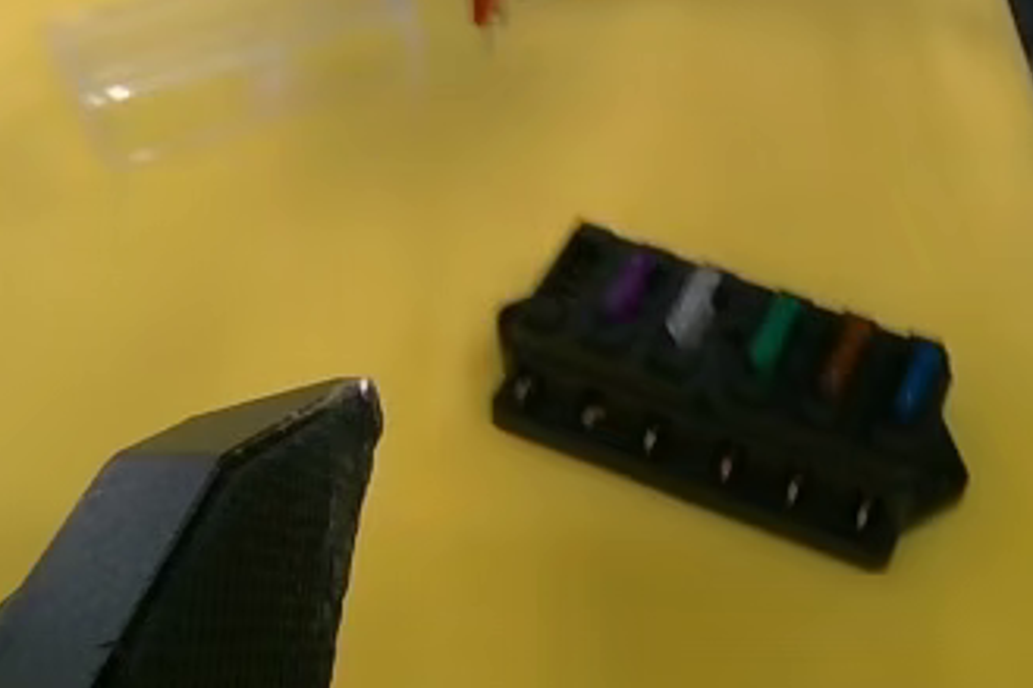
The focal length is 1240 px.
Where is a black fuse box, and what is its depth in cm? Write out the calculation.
Position in the image: (733, 394)
Edge pixels: (510, 307), (966, 479)
Size in pixels = sqrt((966 - 510)^2 + (479 - 307)^2) = 487 px
Actual size: about 10.1 cm
Depth = focal length * actual size / size in pixels = 1240 * 10.1 / 487 = 25.7 cm
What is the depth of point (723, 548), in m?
0.262
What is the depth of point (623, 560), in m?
0.260
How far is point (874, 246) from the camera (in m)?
0.320
